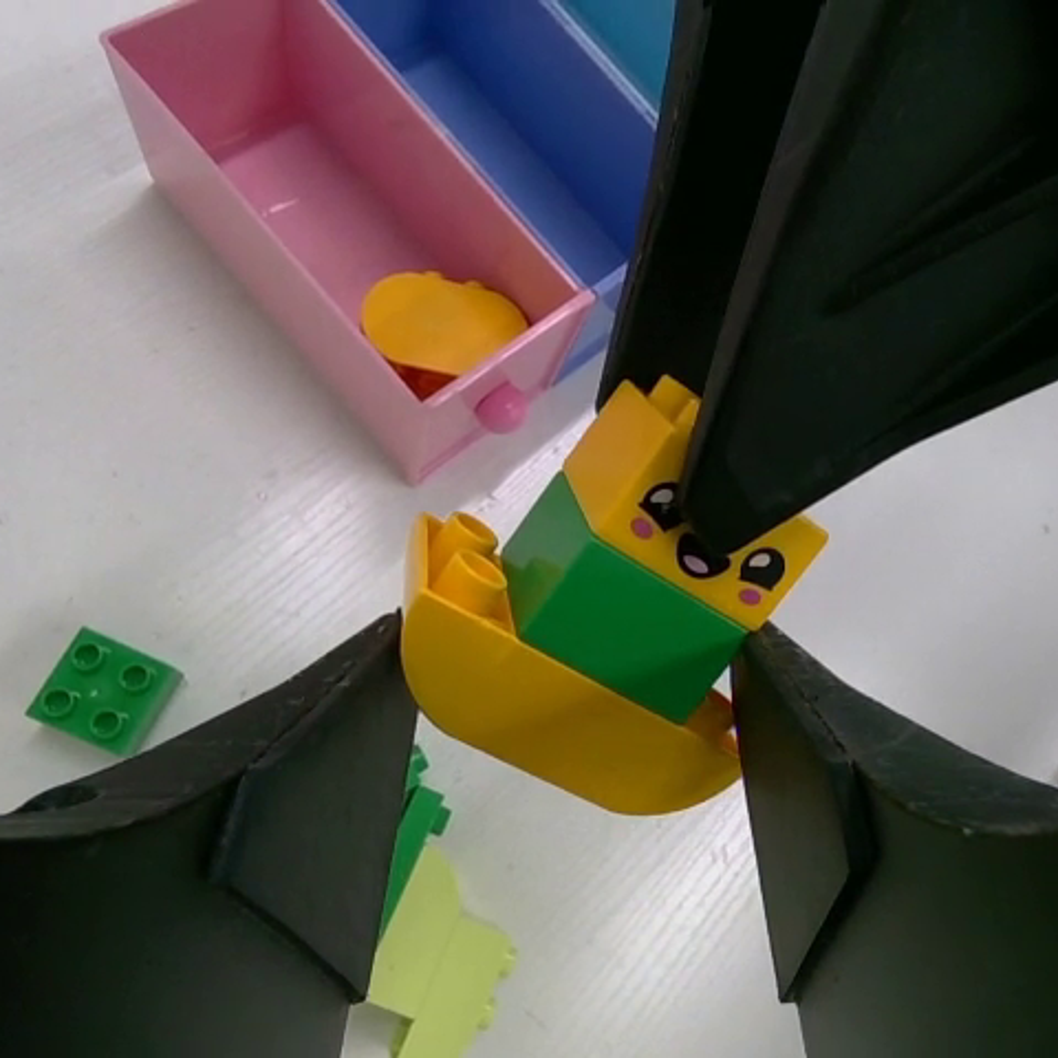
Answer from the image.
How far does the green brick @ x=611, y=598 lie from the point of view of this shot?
That's 12.7 cm.
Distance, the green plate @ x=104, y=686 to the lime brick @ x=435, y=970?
The distance is about 13.8 cm.
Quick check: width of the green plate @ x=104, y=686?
Looks like 3.4 cm.
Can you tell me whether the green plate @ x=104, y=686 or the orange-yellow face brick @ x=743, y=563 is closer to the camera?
The orange-yellow face brick is in front.
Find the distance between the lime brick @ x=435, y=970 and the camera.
26.6 cm from the camera.
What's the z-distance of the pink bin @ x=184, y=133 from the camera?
27.4 cm.
